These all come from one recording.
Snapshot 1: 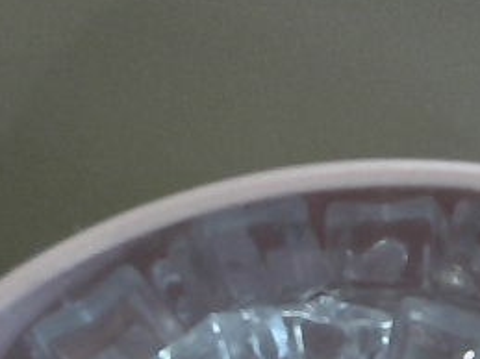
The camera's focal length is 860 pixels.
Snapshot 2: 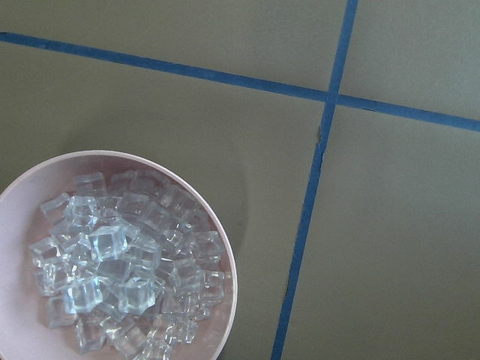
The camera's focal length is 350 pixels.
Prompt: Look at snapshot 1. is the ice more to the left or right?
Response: Right

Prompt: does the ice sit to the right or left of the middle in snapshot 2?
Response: Left

